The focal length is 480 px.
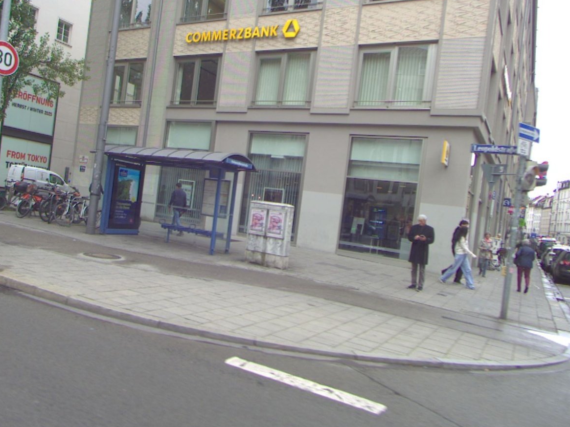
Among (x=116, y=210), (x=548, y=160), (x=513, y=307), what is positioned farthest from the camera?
(x=116, y=210)

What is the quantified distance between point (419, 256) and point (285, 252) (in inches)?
127

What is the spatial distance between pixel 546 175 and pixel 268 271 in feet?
20.3

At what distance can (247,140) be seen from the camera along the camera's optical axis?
1972 centimetres

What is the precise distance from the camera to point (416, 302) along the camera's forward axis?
10491 millimetres

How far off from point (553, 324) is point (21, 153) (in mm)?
30331

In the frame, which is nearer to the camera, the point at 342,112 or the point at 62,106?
the point at 342,112

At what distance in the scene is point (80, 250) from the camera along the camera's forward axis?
10.3 meters

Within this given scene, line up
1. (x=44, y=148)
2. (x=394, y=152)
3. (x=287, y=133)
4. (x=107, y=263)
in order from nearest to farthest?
(x=107, y=263) < (x=394, y=152) < (x=287, y=133) < (x=44, y=148)

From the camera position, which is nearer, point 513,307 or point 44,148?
point 513,307

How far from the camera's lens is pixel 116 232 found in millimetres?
14102

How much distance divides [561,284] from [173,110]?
18340 millimetres

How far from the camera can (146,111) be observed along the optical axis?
2191 cm

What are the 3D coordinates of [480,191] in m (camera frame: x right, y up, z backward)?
(7.61, 0.83, -19.79)

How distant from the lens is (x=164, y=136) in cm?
2134

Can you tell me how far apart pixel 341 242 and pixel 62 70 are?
12.7 m

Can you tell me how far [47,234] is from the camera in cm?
1218

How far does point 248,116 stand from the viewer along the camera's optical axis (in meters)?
19.5

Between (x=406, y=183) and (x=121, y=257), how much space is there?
40.1 ft

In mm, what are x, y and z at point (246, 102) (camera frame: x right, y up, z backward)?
(-1560, 4355, -19530)

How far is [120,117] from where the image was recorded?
22.6 meters

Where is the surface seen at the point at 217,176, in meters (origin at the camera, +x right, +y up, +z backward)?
(-1.93, 1.03, -13.80)

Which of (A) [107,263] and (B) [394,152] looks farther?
(B) [394,152]
